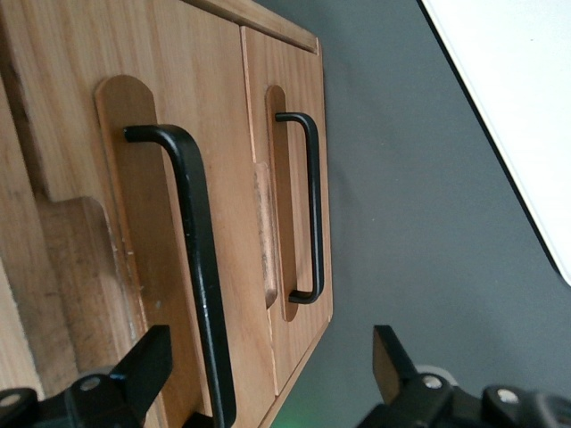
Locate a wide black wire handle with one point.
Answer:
(193, 259)

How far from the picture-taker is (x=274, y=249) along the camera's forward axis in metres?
0.294

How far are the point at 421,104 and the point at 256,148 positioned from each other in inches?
7.67

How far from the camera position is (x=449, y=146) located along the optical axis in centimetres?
35.0

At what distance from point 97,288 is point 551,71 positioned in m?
0.382

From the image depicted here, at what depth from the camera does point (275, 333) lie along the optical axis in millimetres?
303

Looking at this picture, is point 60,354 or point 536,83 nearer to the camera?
point 60,354

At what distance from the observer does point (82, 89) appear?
13.6cm

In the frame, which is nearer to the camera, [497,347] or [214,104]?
[214,104]

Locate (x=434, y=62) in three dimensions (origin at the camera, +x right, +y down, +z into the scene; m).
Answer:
(0.143, -0.149, 0.335)

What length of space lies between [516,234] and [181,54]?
34.7 cm

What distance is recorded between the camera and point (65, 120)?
0.130 meters

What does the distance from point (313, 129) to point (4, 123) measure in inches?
7.85

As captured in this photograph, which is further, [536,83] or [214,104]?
[536,83]

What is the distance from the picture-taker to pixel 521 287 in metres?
0.357

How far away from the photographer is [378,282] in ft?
1.395

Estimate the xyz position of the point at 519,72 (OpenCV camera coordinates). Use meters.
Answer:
(0.208, -0.128, 0.308)

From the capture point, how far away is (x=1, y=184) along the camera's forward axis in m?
0.111
